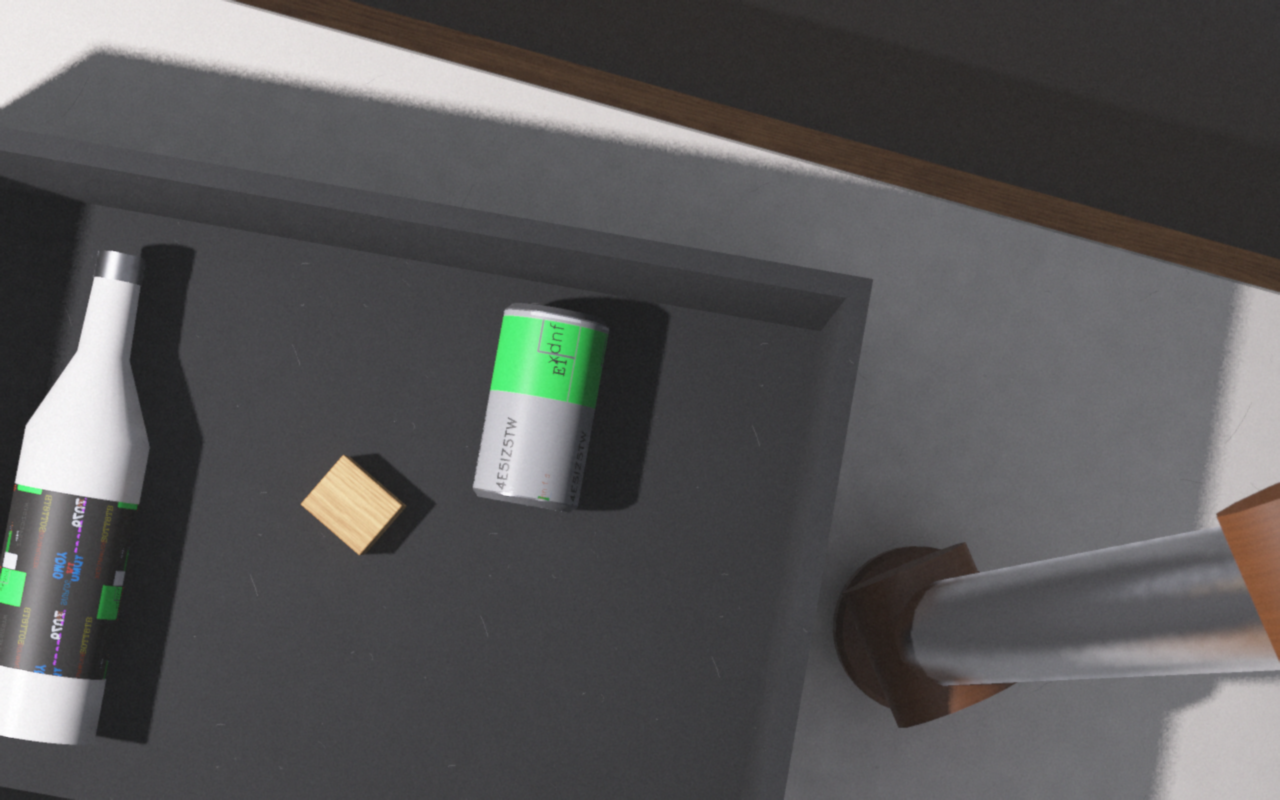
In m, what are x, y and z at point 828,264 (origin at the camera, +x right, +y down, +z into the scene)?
(0.121, -0.087, 1.552)

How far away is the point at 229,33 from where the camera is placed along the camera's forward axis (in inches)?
61.58

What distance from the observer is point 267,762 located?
1.53 meters

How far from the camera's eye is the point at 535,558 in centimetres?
154.0

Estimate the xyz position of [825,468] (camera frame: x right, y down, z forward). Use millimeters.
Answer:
(101, 37, 1325)

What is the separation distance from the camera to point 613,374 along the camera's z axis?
5.073 feet

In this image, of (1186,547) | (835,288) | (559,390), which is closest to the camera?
(1186,547)

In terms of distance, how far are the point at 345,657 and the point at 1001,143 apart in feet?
2.93

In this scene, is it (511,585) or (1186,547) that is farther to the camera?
(511,585)

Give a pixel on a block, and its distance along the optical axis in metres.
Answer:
[353,505], 1.515 metres

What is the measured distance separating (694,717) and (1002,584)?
35.4 centimetres

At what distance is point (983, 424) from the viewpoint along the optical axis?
1.54 m

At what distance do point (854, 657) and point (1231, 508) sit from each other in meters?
0.62

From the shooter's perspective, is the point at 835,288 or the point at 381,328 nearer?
the point at 835,288

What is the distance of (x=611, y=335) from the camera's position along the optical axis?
1548 millimetres

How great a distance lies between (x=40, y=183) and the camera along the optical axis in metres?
1.48

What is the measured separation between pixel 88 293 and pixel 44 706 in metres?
0.27

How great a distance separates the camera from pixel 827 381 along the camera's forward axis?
1.37 m
